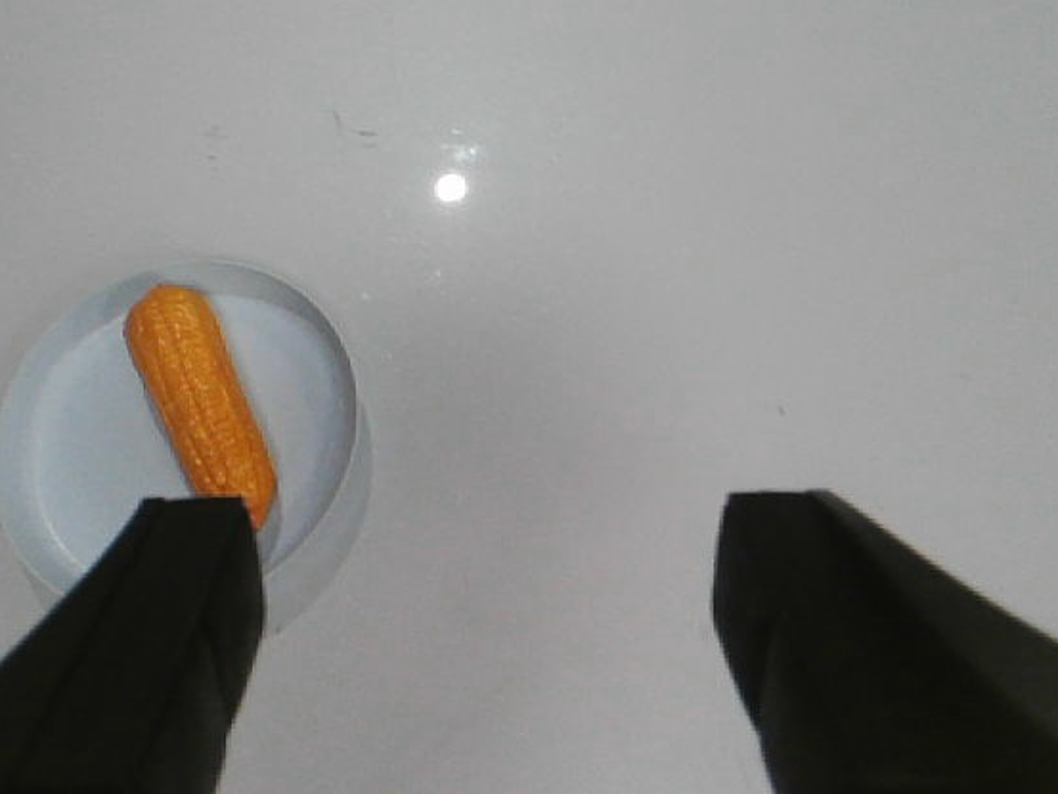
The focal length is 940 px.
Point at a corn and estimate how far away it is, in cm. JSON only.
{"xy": [175, 339], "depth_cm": 46.2}
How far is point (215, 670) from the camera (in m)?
0.095
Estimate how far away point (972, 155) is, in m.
0.529
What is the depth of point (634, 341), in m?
0.497
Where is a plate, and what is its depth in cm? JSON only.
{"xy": [81, 450], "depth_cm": 48.8}
